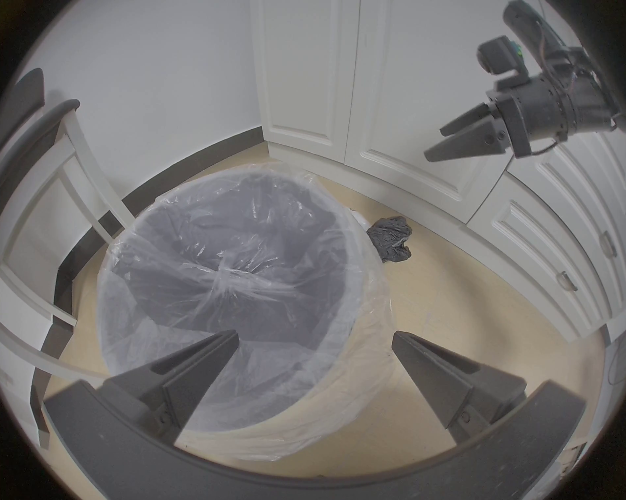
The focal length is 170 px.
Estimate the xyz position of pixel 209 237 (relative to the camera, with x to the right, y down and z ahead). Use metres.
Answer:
(-0.127, -0.016, 0.188)

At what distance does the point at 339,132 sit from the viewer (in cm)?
43.0

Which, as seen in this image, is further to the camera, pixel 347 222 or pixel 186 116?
pixel 186 116

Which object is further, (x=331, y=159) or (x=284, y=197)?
(x=331, y=159)

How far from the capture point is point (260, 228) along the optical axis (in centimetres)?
19.8

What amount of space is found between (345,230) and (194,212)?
6.74 inches

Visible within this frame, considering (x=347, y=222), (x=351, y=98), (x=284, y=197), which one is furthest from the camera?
(x=351, y=98)

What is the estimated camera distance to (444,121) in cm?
24.9

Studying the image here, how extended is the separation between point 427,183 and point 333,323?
45.1 cm

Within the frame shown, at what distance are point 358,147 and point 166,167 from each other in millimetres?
747

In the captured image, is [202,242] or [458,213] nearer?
[202,242]

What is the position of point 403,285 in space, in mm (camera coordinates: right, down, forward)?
(206, 82, 354)

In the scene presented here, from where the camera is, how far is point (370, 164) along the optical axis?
0.439 m

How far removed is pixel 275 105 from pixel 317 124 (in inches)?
7.68

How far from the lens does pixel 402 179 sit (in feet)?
1.337

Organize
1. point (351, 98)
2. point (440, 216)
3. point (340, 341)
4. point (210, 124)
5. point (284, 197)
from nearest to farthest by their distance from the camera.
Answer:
1. point (340, 341)
2. point (284, 197)
3. point (351, 98)
4. point (440, 216)
5. point (210, 124)

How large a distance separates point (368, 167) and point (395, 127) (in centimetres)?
14.1

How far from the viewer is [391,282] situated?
35.9cm

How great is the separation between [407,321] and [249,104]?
105.9 centimetres

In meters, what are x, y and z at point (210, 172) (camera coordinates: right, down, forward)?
(-0.467, -0.354, 0.657)

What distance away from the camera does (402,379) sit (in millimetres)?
241

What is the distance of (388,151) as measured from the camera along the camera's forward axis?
0.381 meters

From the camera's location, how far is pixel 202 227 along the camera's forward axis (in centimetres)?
18.1
